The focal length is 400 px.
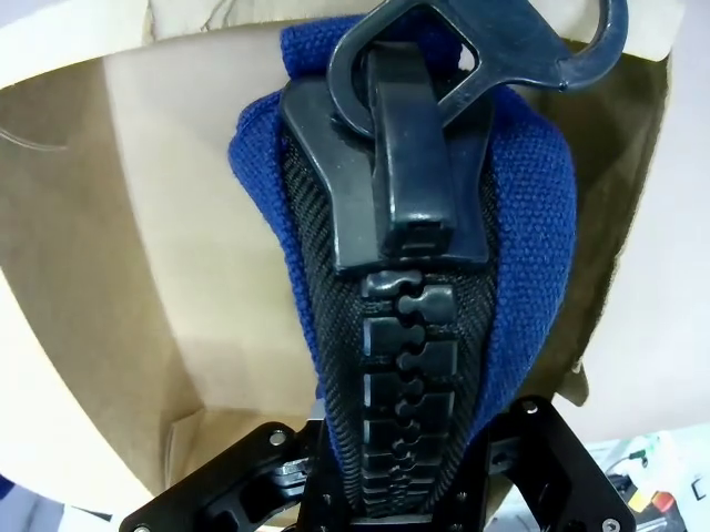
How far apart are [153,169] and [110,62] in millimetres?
54

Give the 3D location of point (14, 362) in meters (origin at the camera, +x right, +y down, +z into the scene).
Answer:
(-0.134, 0.035, 0.115)

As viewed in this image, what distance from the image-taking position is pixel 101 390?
0.146 metres

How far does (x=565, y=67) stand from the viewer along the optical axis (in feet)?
0.178

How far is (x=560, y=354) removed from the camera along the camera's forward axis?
0.387 ft

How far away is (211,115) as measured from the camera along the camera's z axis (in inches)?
5.86

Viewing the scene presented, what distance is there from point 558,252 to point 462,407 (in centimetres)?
3.1

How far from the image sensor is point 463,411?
6.7 centimetres

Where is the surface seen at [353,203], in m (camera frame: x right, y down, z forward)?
(0.000, -0.010, 0.056)

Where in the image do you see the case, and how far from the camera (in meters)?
(533, 212), 0.059 meters

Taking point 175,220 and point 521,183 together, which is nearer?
point 521,183

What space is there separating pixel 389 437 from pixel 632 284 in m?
0.197

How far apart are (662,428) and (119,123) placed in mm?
466

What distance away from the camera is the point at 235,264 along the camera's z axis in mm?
189

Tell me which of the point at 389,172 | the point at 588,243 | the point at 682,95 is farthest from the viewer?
the point at 682,95

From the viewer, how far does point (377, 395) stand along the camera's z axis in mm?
63

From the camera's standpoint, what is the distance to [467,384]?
64 millimetres

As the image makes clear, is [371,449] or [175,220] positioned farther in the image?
[175,220]
